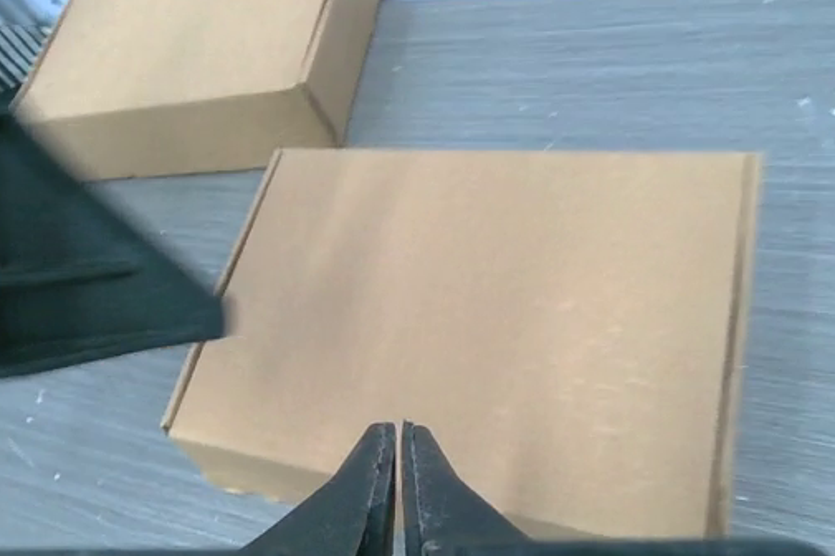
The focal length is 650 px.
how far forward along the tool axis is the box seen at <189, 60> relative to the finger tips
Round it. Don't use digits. thirty-seven centimetres
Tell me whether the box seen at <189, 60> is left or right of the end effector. left
